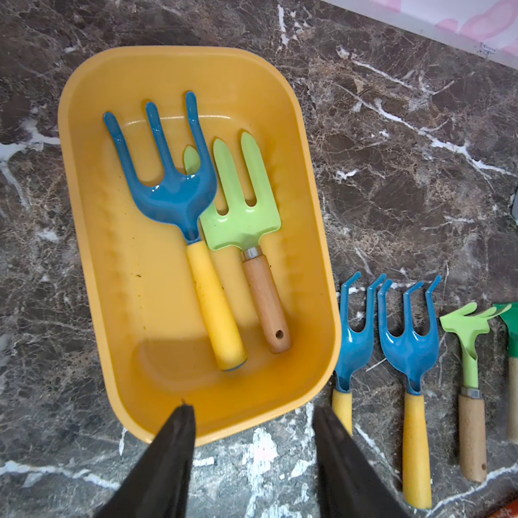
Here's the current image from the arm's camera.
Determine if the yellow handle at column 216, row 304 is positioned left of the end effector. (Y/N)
Y
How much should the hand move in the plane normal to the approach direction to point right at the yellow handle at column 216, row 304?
To line the gripper up with the yellow handle at column 216, row 304 in its own frame, it should move 3.2 cm left and 5.1 cm down.
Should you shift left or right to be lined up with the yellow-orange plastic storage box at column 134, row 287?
It's left for the yellow-orange plastic storage box at column 134, row 287.
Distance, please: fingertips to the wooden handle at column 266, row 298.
15.4 cm away.
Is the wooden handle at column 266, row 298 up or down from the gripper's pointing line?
To aim directly at the wooden handle at column 266, row 298, the end effector must shift, in its own frame, down.
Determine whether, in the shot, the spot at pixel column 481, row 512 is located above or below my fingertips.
The spot at pixel column 481, row 512 appears below the fingertips in the shot.
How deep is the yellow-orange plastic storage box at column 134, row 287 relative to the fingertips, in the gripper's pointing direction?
13.9 cm or so.
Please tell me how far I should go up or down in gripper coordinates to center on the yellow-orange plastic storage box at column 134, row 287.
For the arm to point straight at the yellow-orange plastic storage box at column 134, row 287, its up/down shift in the tool frame is 3.9 cm down.
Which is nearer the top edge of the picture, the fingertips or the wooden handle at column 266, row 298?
The wooden handle at column 266, row 298 is nearer the top of the picture than the fingertips.
